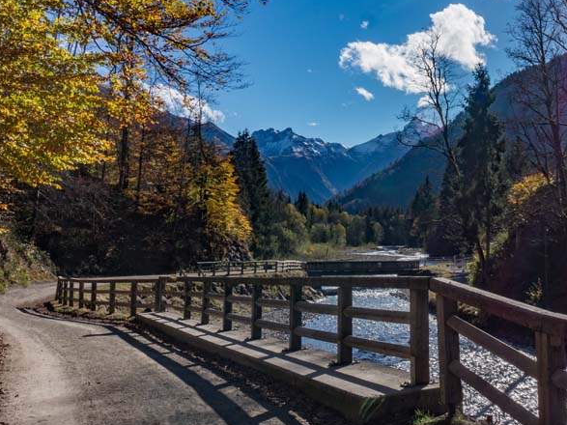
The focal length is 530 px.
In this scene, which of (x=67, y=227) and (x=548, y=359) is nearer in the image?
(x=548, y=359)

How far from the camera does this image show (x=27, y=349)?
11.7 m

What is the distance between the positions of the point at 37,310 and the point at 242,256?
25580mm

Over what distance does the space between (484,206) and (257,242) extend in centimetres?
2679

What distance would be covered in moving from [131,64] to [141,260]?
32220 mm

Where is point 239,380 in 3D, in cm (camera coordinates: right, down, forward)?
(-58, 229, 771)

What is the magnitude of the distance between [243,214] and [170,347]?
38913 millimetres

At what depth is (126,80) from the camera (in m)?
8.56

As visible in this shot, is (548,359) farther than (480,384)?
No

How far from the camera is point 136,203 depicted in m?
40.9

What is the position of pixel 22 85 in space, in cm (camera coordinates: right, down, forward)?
(-440, -219, 940)

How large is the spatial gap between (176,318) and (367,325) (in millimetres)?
12536

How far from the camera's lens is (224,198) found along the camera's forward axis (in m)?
40.9

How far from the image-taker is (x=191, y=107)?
8.54 metres

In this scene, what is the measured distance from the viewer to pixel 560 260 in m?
24.5

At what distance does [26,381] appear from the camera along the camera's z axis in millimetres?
8601

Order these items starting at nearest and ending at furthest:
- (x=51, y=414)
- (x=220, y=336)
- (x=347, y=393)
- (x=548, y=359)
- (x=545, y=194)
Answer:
(x=548, y=359)
(x=347, y=393)
(x=51, y=414)
(x=220, y=336)
(x=545, y=194)

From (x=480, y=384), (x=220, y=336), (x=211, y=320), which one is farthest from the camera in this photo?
(x=211, y=320)

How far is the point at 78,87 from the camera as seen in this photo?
32.4ft

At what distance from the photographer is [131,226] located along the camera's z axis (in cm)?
4009

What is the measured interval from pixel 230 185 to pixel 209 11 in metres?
34.3

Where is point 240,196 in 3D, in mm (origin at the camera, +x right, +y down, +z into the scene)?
(-4307, -1801, 56557)

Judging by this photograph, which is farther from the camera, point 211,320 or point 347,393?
point 211,320
